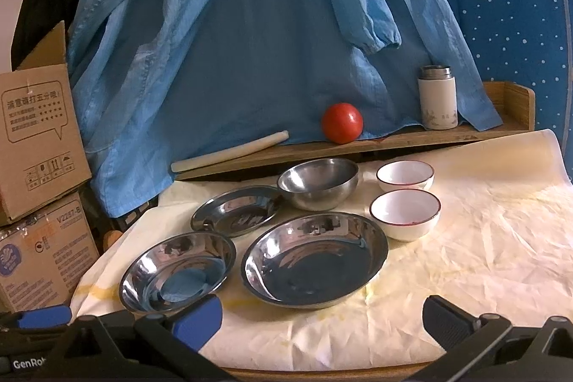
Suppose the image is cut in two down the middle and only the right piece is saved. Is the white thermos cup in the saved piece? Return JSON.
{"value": "yes"}
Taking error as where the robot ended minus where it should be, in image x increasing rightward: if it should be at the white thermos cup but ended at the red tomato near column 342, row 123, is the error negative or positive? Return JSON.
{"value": "negative"}
